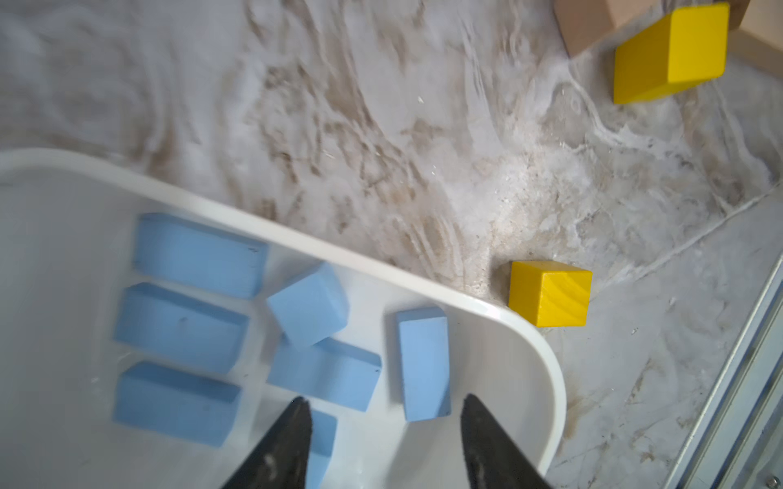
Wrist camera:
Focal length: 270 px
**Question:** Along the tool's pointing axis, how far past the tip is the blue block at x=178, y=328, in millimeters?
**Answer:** 50

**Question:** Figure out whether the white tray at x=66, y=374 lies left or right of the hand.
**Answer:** left

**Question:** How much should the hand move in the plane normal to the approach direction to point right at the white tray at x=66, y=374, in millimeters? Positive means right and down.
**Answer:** (-173, 33)

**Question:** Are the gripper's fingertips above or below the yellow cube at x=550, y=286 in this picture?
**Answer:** Below

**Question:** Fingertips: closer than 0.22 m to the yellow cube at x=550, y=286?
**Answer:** Yep

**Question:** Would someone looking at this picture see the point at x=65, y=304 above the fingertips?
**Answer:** Yep

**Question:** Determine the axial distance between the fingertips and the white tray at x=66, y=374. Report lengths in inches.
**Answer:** 1.6

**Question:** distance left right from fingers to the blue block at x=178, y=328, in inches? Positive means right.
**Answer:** -4.3

